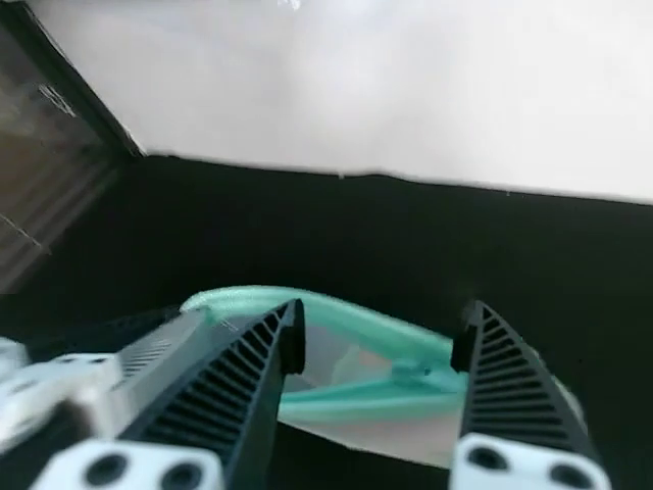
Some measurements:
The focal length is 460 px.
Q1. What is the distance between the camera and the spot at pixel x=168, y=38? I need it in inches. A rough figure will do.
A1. 17

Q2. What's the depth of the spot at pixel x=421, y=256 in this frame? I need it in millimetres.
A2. 425

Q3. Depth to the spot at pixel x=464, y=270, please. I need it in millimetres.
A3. 404

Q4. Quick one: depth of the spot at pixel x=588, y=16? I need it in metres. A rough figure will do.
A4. 0.27

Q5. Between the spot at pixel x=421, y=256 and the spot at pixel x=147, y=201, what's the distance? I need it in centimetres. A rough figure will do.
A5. 37

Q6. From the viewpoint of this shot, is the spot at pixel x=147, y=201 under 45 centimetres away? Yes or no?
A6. No

